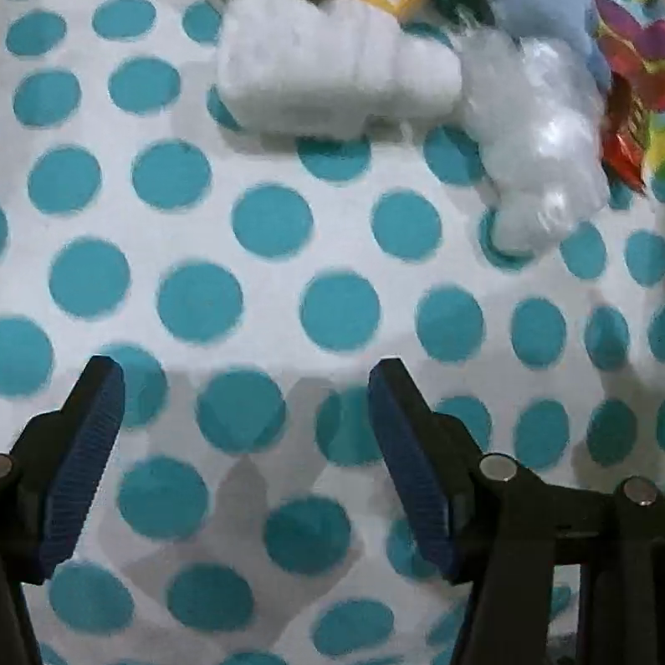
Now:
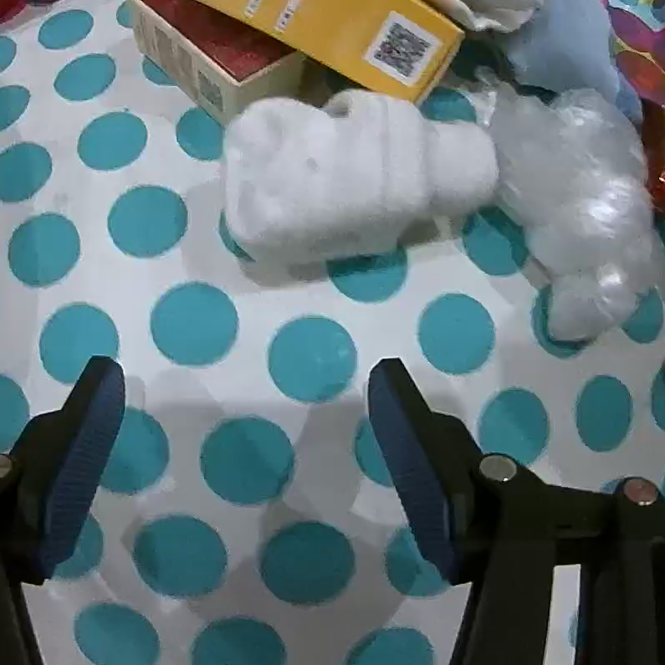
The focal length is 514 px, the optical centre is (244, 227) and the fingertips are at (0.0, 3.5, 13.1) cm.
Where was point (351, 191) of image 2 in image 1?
[326, 66]
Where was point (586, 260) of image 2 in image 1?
[533, 177]
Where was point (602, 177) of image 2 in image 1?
[555, 106]
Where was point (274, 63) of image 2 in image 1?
out of view
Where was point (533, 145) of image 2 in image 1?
[496, 68]
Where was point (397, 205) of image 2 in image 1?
[366, 88]
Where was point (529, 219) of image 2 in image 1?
[485, 136]
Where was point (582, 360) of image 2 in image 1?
[522, 278]
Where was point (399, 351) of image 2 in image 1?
[353, 231]
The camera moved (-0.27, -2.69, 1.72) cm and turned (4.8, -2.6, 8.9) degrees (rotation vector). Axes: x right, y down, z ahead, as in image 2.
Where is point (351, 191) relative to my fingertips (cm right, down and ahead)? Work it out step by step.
Match in image 1: (326, 66)
Lens distortion: too large to triangulate
Depth by eye ≈ 11.6 cm
Right of the camera = (x - centre x) · depth / focal length = (351 - 244) · 11.6 / 514 = 2.4 cm
Down from the camera = (y - centre y) · depth / focal length = (191 - 227) · 11.6 / 514 = -0.8 cm
From the fingertips = (right, down, depth) - fingertips = (2.4, -0.8, 11.6) - (0.0, 3.5, 13.1) = (2.4, -4.3, -1.5) cm
Between the fingers? no
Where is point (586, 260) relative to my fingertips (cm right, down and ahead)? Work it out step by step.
Match in image 1: (533, 177)
Lens distortion: too large to triangulate
Depth by eye ≈ 11.9 cm
Right of the camera ≈ 9.5 cm
Down from the camera ≈ 0.9 cm
From the fingertips = (right, down, depth) - fingertips = (9.5, 0.9, 11.9) - (0.0, 3.5, 13.1) = (9.5, -2.6, -1.2) cm
Between the fingers? no
